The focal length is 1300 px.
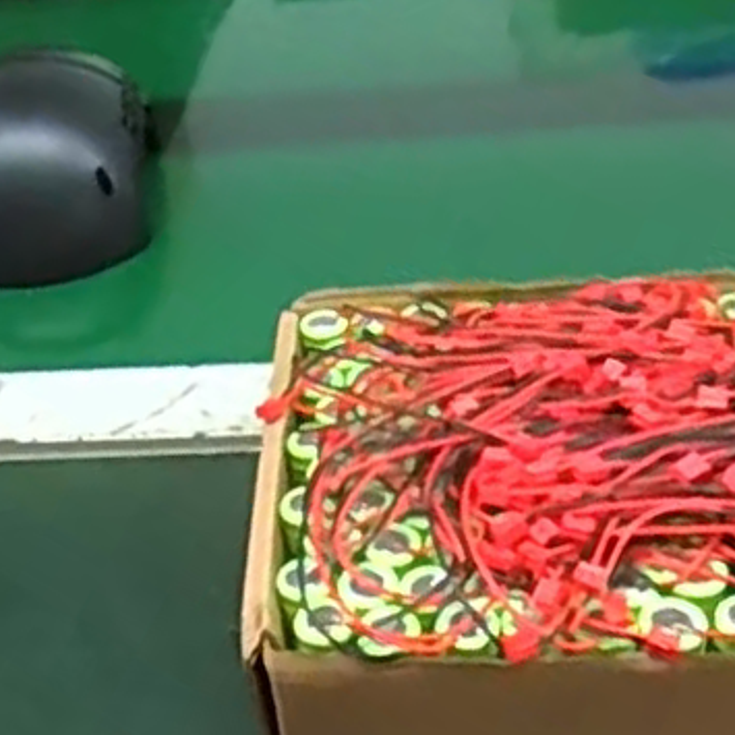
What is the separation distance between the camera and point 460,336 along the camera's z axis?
355 mm

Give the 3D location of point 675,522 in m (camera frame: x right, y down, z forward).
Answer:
(0.067, 0.034, 0.294)

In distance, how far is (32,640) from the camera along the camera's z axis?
0.357 metres

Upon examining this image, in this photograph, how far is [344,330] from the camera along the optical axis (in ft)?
1.258

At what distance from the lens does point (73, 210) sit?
0.514 m

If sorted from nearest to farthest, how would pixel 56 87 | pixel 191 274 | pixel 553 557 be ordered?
pixel 553 557
pixel 56 87
pixel 191 274

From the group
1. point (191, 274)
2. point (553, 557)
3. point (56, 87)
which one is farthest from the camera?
point (191, 274)

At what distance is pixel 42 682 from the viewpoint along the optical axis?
0.345 meters

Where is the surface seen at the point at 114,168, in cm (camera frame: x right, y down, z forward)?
(-10.2, -8.0, 51.9)

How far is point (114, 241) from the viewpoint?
0.526 meters

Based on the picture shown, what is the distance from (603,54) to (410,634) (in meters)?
0.667

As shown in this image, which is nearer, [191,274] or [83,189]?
[83,189]

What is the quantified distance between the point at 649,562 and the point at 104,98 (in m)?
0.319

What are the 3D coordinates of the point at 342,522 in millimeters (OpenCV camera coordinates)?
(-6, 37, 312)

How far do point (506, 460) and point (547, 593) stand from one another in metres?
0.036

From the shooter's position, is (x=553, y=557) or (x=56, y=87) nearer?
(x=553, y=557)

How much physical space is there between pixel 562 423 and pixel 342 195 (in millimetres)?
290

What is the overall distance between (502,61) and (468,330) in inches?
21.55

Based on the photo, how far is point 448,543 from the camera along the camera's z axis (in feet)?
0.980

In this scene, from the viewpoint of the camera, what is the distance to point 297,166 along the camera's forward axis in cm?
58.6

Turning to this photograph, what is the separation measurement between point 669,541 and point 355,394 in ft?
0.305

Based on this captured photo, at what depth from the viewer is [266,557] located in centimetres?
30.5
